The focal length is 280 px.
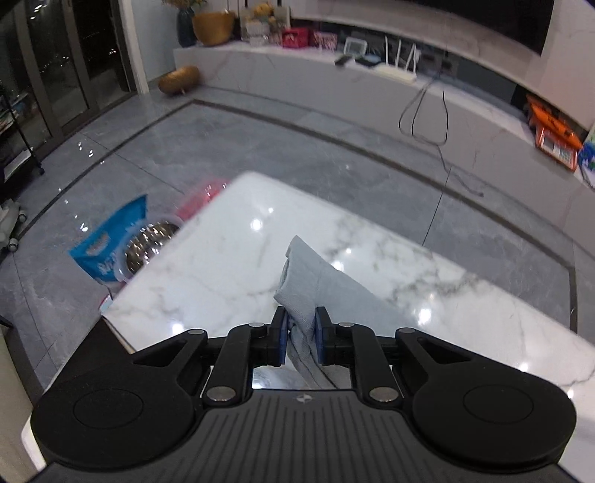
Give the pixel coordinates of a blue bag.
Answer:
[108, 242]

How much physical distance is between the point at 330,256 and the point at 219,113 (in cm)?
135.0

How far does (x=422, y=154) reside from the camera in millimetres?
1176

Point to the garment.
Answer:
[309, 282]

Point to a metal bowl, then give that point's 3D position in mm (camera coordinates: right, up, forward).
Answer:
[149,242], at (-289, 9, 466)

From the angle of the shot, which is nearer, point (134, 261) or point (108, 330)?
point (108, 330)

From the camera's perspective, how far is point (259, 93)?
146.9 centimetres

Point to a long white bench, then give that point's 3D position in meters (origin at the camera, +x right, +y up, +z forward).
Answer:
[335, 78], at (0.158, 0.825, 1.175)

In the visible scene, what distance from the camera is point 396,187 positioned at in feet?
3.36

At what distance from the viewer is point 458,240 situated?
0.88 m

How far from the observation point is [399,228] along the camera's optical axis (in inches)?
35.73

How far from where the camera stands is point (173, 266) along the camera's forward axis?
329mm

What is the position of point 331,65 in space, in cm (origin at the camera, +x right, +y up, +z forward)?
(14.0, 87.5, 112.7)

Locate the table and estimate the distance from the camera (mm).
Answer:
(208, 268), 330 mm

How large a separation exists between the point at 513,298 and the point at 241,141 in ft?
3.91

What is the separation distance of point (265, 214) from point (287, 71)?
1.26m

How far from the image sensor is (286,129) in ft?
4.11

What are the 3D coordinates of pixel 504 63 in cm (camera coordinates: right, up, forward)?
(94.6, 86.4, 81.9)

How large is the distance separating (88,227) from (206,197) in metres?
0.53

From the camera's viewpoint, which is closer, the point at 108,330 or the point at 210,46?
the point at 108,330

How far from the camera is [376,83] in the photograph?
107.8 cm

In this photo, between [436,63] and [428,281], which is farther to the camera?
[436,63]
